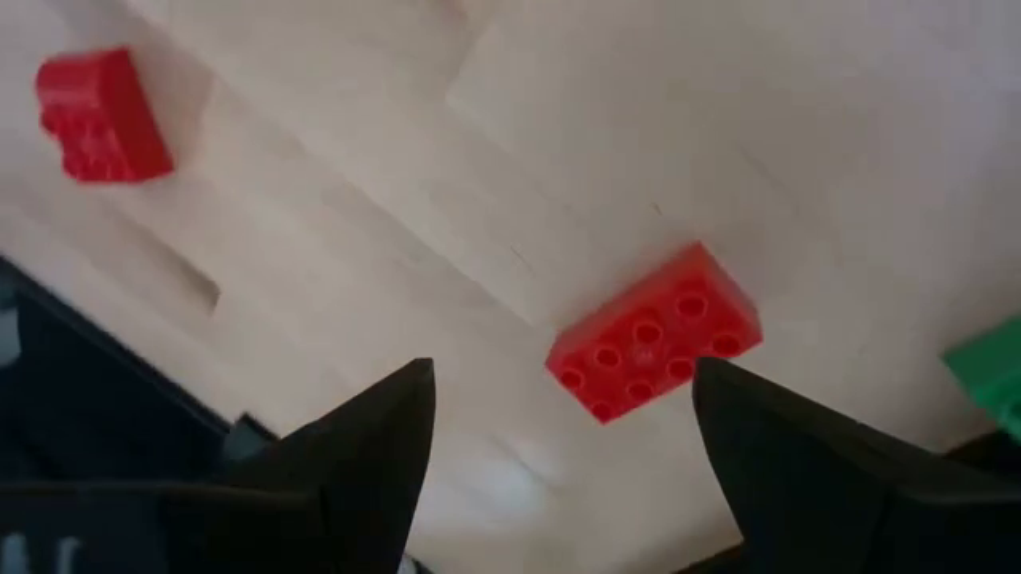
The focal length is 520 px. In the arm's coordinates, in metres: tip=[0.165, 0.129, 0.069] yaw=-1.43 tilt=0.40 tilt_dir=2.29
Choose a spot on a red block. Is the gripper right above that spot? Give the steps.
Red block: at (681, 318)
Spot straight below the gripper: (619, 237)
Offset right in the picture ≈ 0.023 m
Offset up in the picture ≈ -0.011 m
Picture right, in the arm's axes = (cos(yaw), sin(yaw)) = (cos(-1.43), sin(-1.43)) = (0.140, -0.990)
Picture up, in the arm's axes = (-sin(yaw), cos(yaw)) = (0.990, 0.140)
Move = offset right × picture right + offset up × picture up = 0.023 × (0.140, -0.990) + (-0.011) × (0.990, 0.140) = (-0.008, -0.024) m
New position = tip + move = (0.165, 0.129) + (-0.008, -0.024) = (0.157, 0.105) m
Length of the move = √((-0.008)² + (-0.024)²) = 0.025 m
Lined up (within 0.02 m)? 0.025 ≥ 0.02, so no
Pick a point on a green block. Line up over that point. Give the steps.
Green block: at (983, 359)
Spot straight below the gripper: (619, 237)
Offset right in the picture ≈ 0.104 m
Offset up in the picture ≈ -0.017 m
Picture right, in the arm's axes = (cos(yaw), sin(yaw)) = (cos(-1.43), sin(-1.43)) = (0.140, -0.990)
Picture up, in the arm's axes = (-sin(yaw), cos(yaw)) = (0.990, 0.140)
Move = offset right × picture right + offset up × picture up = 0.104 × (0.140, -0.990) + (-0.017) × (0.990, 0.140) = (-0.002, -0.105) m
New position = tip + move = (0.165, 0.129) + (-0.002, -0.105) = (0.163, 0.024) m
Length of the move = √((-0.002)² + (-0.105)²) = 0.105 m
Lined up already (within 0.02 m)? 0.105 ≥ 0.02, so no
